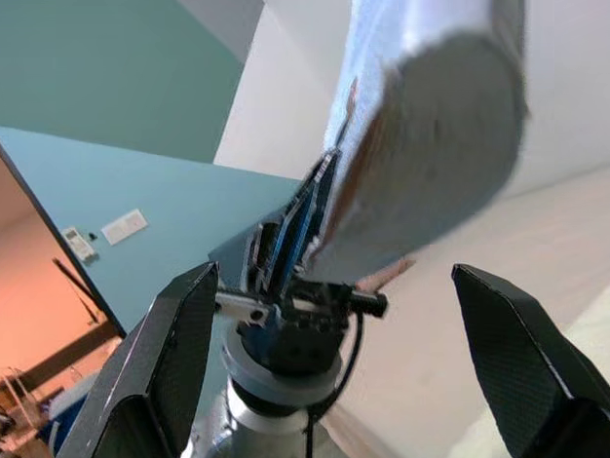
From where this photo was taken, how far away is the spot at (103, 402), in centimetres? Digits only. Answer: 6.4
From where this photo was taken, how far away is the spot at (281, 238), in centimetres? Digits only. Answer: 16.4
From where this photo was taken, how far away is the spot at (136, 366), in centimetres? Digits only. Answer: 6.9
From where this photo was taken, how far away is the spot at (593, 374), in centimetres? Digits only. Answer: 6.9
From where this photo was taken, how far away is the spot at (154, 317), in centimetres? Digits only. Answer: 7.9
